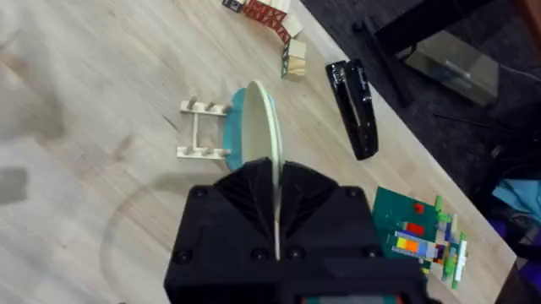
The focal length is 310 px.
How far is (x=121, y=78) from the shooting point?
17.27 inches

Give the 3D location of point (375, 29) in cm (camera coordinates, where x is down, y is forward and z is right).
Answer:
(-64.3, 167.3, 54.9)

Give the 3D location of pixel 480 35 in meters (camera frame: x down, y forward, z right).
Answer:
(-0.728, 2.005, 1.340)

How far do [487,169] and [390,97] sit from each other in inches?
33.90

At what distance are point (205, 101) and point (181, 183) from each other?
0.428 ft

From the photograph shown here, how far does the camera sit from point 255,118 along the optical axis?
0.23 m

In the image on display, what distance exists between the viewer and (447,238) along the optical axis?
51.7 cm

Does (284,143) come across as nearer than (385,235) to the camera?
Yes

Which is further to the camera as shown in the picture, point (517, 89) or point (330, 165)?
point (517, 89)

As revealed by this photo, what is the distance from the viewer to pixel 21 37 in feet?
1.32

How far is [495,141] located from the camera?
6.579 feet

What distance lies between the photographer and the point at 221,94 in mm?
489

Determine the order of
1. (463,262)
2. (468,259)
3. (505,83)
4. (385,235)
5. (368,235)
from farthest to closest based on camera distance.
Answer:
(505,83)
(468,259)
(385,235)
(463,262)
(368,235)

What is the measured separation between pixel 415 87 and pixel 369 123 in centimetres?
145.1

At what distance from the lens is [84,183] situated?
0.41 m

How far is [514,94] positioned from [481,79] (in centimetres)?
55.5

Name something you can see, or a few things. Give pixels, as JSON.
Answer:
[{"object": "cream plate", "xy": [264, 134]}]

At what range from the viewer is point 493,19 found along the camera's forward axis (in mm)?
2060
